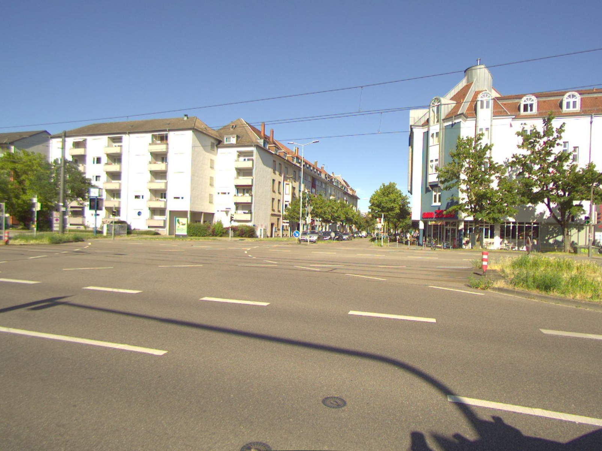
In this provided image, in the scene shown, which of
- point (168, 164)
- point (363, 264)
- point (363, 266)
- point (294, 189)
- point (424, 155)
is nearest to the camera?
point (363, 266)

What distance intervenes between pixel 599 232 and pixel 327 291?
138ft

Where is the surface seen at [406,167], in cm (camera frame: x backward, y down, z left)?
(-4674, -699, -1330)

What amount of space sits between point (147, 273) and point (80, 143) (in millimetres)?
61201

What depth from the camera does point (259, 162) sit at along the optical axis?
5994 cm

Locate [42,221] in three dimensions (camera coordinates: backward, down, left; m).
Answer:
(-57.71, -0.54, 40.07)

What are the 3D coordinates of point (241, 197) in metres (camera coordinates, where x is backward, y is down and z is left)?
(-57.55, -4.24, 9.23)

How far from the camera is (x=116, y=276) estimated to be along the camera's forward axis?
9646 mm

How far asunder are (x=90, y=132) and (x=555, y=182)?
62.2 metres

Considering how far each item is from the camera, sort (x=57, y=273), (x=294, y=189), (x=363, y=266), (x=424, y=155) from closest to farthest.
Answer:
1. (x=57, y=273)
2. (x=363, y=266)
3. (x=424, y=155)
4. (x=294, y=189)

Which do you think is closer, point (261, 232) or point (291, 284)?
point (291, 284)

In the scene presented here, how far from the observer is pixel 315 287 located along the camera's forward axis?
8.66 meters

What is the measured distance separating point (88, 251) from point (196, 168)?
39424 mm

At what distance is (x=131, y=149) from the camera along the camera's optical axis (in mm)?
56225

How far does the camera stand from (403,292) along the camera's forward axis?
27.4ft

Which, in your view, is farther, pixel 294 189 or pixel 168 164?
pixel 294 189

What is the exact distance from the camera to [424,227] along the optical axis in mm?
54285

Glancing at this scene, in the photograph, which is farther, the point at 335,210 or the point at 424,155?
the point at 335,210

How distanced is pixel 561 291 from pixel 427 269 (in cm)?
550

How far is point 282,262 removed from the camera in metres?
14.5

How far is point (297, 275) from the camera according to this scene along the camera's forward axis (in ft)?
34.7

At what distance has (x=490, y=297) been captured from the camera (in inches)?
307

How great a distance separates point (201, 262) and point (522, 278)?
9.99 m
